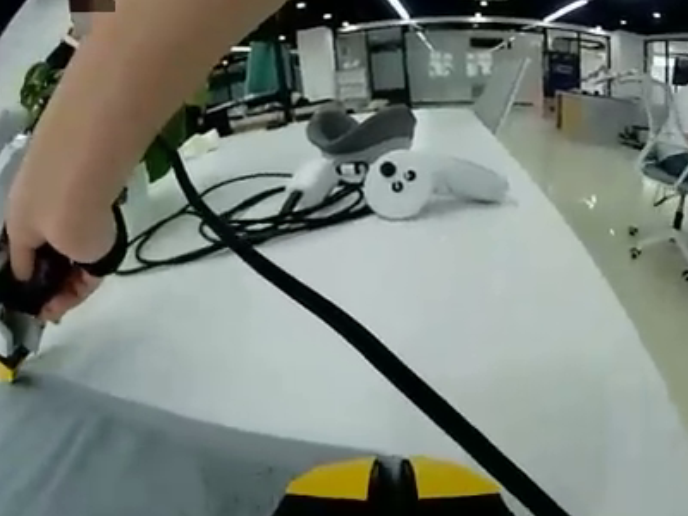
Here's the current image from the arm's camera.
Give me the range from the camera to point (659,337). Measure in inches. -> 40.7 in
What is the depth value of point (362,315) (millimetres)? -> 207 mm
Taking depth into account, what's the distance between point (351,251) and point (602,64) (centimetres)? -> 705.3 cm
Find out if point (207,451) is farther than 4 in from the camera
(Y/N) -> Y
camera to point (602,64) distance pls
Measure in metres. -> 4.552 m
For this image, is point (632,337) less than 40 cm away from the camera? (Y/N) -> Y
